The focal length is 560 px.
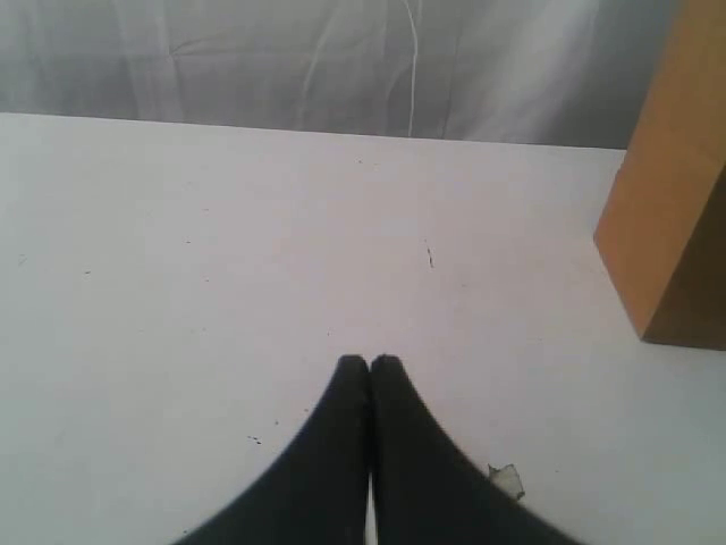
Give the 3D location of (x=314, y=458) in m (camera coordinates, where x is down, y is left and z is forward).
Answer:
(0.029, 0.007, 0.078)

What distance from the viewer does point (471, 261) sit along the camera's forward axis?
48.4 centimetres

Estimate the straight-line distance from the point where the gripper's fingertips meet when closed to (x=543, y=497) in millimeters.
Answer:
229

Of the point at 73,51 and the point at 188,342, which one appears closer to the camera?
the point at 188,342

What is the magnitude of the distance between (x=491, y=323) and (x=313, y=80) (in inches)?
19.10

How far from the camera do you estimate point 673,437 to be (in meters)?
0.339

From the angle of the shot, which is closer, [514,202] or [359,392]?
[359,392]

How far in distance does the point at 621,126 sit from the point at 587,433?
1.847 feet

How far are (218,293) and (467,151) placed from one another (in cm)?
38.6

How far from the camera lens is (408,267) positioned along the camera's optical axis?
472 millimetres

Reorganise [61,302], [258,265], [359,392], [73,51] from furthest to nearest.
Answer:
1. [73,51]
2. [258,265]
3. [61,302]
4. [359,392]

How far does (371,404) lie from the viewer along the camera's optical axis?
0.307 ft

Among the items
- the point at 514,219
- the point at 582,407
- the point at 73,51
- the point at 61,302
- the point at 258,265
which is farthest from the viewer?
the point at 73,51

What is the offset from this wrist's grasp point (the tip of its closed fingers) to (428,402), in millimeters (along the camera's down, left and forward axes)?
(65, -40, 231)

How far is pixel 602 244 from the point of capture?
0.497m

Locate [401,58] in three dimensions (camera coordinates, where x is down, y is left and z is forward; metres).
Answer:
(-0.254, -0.052, 0.753)

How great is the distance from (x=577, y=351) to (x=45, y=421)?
34.3 centimetres

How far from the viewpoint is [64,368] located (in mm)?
357

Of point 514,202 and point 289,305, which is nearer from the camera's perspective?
point 289,305

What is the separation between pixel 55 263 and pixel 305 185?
0.244 meters

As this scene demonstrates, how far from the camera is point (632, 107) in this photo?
0.759 meters

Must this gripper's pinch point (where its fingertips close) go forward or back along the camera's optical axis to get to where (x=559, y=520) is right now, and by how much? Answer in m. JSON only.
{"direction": "forward", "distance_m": 0.171}

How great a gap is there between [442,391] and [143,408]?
184 mm

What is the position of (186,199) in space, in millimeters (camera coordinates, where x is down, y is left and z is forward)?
(-47, 171, 545)

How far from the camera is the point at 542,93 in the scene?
76.4cm

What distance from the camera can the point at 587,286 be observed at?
46.4 centimetres

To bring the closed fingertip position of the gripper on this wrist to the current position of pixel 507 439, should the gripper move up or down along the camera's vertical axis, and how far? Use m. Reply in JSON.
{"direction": "down", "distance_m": 0.082}
